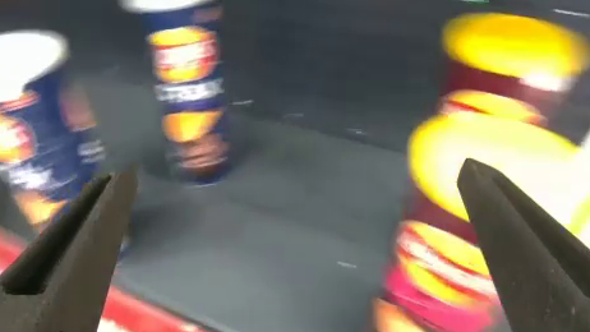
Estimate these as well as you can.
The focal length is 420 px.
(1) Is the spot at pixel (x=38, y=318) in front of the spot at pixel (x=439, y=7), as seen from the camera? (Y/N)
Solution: Y
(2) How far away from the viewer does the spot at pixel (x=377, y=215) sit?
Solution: ~43.2 centimetres
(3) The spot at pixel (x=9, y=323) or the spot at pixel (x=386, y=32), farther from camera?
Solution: The spot at pixel (x=386, y=32)
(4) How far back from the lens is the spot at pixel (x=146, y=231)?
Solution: ~40.5 centimetres
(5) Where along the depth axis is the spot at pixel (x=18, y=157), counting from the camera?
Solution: ~25.6 centimetres
